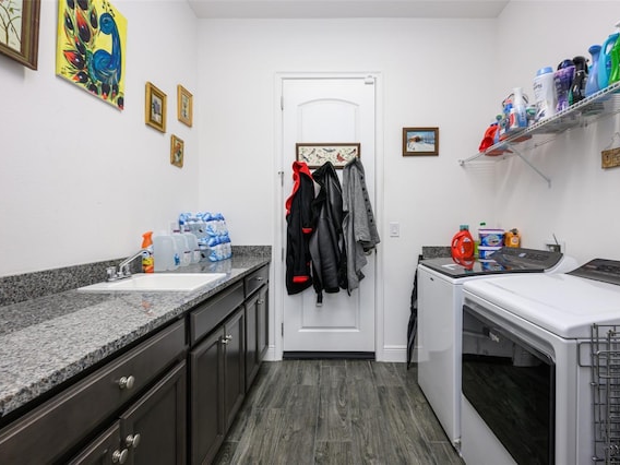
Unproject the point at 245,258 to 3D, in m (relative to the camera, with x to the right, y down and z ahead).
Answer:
(-0.51, 0.20, 2.38)

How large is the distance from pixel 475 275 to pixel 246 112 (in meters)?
2.10

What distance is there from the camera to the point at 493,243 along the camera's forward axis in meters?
2.10

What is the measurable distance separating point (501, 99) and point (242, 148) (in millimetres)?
2116

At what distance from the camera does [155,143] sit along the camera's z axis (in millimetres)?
1900

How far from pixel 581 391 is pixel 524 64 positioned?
2195 millimetres

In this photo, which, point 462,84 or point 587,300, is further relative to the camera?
point 462,84

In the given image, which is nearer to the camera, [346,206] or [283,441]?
[283,441]

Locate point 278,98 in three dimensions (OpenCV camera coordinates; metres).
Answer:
(-0.25, -1.11, 2.47)

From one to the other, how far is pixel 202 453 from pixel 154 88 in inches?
77.0

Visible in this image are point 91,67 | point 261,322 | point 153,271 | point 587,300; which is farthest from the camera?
point 261,322

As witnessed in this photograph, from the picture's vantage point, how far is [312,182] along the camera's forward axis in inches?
92.1

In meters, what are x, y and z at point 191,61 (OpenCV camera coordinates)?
(-0.94, -1.36, 2.40)

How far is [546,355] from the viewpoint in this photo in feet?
2.68

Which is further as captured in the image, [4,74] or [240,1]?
[240,1]

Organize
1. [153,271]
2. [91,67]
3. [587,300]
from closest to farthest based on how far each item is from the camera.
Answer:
[587,300] < [91,67] < [153,271]

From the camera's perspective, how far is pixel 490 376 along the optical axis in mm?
1106

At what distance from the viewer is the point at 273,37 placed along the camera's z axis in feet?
8.09

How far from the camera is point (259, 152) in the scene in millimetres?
2485

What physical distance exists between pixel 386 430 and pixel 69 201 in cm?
188

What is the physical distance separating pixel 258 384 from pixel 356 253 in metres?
1.17

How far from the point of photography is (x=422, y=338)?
1853mm

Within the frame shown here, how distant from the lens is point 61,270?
119 cm
